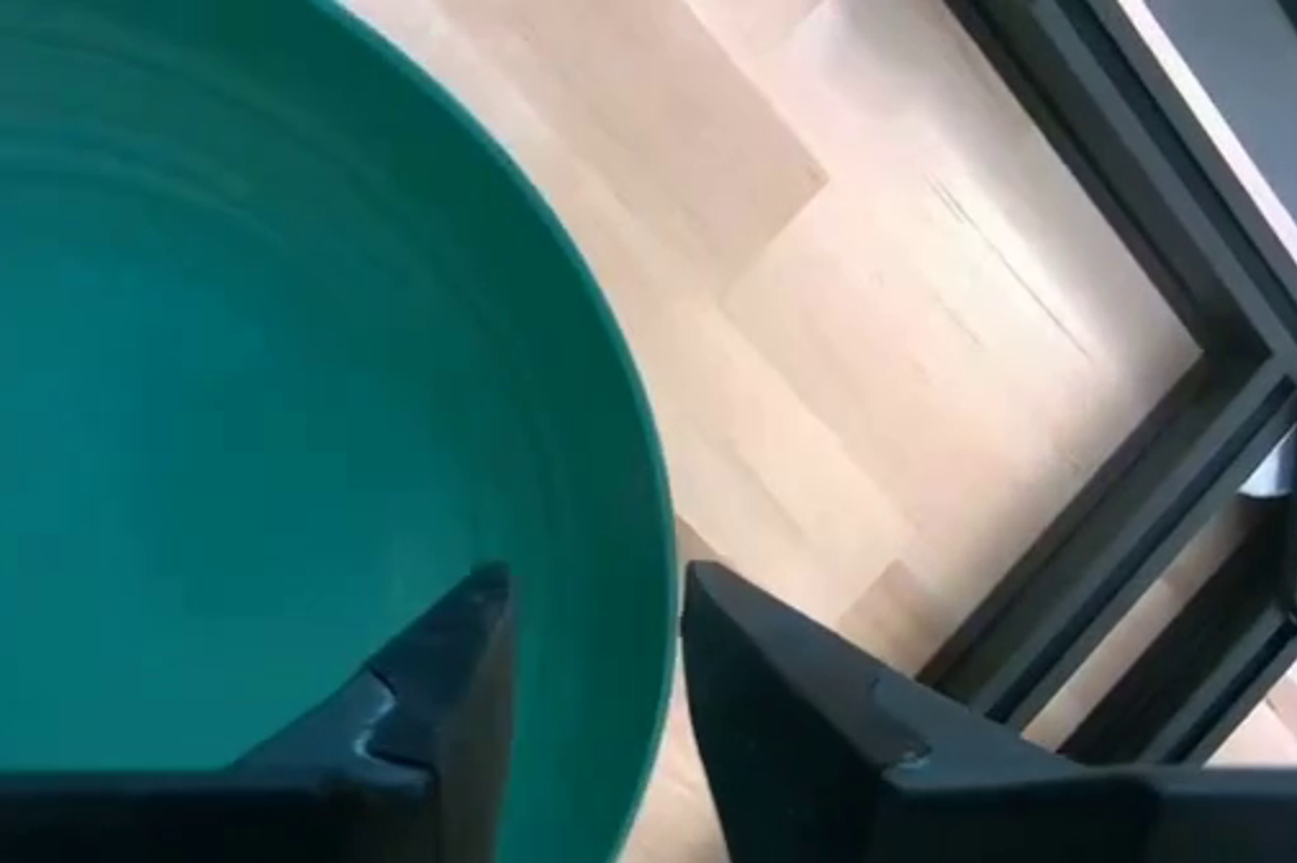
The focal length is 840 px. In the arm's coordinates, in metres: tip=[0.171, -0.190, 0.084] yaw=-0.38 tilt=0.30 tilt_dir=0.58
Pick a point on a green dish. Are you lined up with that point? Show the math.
Green dish: pixel (183, 376)
Going straight down, the gripper lands at: (545, 510)
Offset right in the picture ≈ -0.073 m
Offset up in the picture ≈ 0.027 m
Picture right, in the arm's axes = (cos(yaw), sin(yaw)) = (cos(-0.38), sin(-0.38)) = (0.929, -0.371)
Picture up, in the arm's axes = (-sin(yaw), cos(yaw)) = (0.371, 0.929)
Move = offset right * picture right + offset up * picture up = -0.073 * (0.929, -0.371) + 0.027 * (0.371, 0.929) = (-0.058, 0.052) m
New position = tip + move = (0.171, -0.190) + (-0.058, 0.052) = (0.113, -0.138) m
Length of the move = sqrt((-0.058)^2 + 0.052^2) = 0.078 m
Lined up (within 0.02 m)? 0.078 >= 0.02, so no
